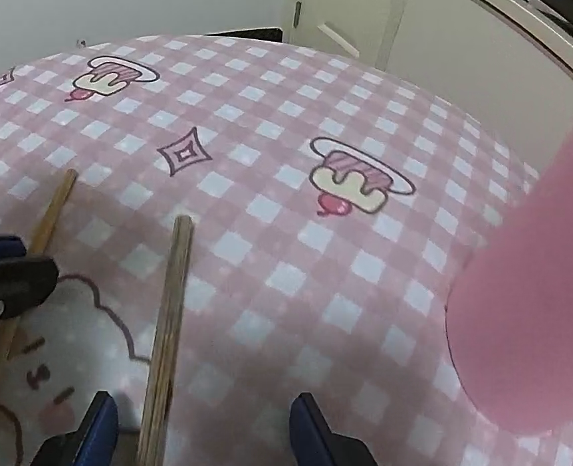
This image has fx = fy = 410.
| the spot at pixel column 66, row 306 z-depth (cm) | 13 |
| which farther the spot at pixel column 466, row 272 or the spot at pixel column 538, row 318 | spot at pixel column 466, row 272 |
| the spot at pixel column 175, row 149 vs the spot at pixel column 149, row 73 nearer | spot at pixel column 175, row 149 |
